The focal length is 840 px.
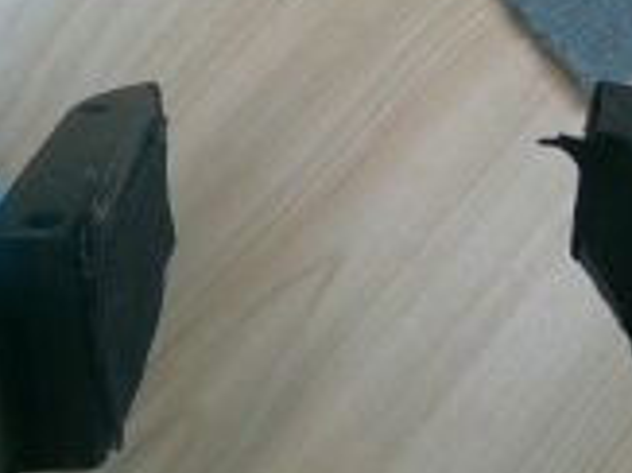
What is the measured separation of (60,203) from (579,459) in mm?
169

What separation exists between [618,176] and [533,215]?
117 mm

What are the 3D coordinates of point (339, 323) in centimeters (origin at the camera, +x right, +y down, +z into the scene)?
(0.6, 2.1, 20.5)

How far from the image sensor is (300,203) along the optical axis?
0.205m

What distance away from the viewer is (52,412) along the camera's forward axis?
82 millimetres

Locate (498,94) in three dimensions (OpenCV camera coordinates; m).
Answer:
(0.047, -0.036, 0.213)

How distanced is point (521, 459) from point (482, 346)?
29mm

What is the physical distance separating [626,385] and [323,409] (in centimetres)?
7.7

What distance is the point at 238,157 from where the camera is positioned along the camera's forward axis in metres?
0.204

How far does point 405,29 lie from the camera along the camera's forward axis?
21.1cm

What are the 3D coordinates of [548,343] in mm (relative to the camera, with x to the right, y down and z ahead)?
(58, 26, 212)

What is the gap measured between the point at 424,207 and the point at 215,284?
0.055 meters

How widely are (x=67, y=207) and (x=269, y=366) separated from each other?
12.7 cm

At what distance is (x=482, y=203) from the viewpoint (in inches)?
8.32

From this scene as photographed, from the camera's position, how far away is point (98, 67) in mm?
200

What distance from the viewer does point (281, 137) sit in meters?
0.205

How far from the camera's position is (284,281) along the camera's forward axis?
20.4 centimetres

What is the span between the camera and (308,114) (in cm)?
20.6
